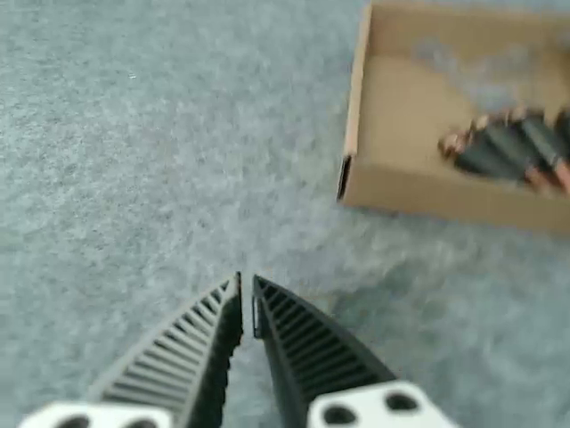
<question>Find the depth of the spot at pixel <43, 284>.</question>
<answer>Depth: 7.9 inches.</answer>
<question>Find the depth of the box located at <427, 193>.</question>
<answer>Depth: 8.0 inches.</answer>
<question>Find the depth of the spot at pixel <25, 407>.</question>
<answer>Depth: 6.9 inches.</answer>
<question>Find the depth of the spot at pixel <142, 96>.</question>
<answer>Depth: 10.7 inches.</answer>
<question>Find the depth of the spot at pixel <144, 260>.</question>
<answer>Depth: 8.3 inches.</answer>
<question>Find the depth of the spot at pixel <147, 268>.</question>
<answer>Depth: 8.2 inches.</answer>
